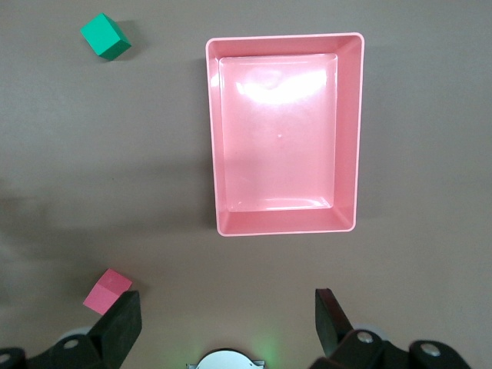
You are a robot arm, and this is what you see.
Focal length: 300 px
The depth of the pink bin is 21.8 inches.
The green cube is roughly 2.2 inches across.
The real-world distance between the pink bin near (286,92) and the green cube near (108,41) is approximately 12.4 inches.
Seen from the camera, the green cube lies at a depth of 19.2 inches.
